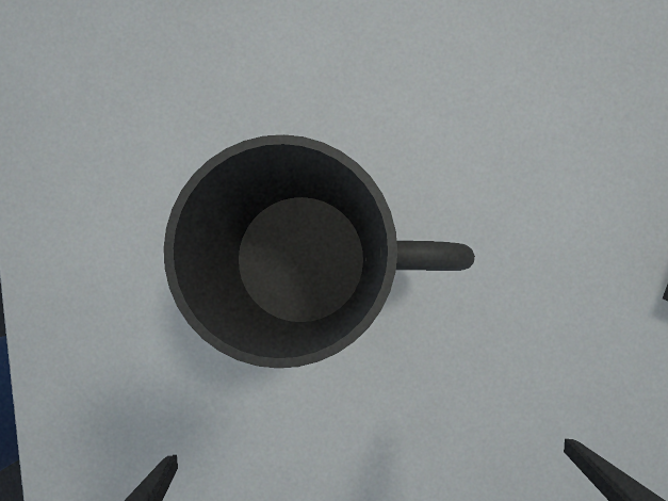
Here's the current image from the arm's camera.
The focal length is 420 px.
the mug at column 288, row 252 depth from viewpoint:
0.22 m
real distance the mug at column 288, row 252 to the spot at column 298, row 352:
0.09 m
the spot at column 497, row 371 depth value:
0.22 m
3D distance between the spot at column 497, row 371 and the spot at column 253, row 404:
0.13 m
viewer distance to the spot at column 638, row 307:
0.23 m
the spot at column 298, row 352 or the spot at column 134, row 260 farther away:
the spot at column 134, row 260
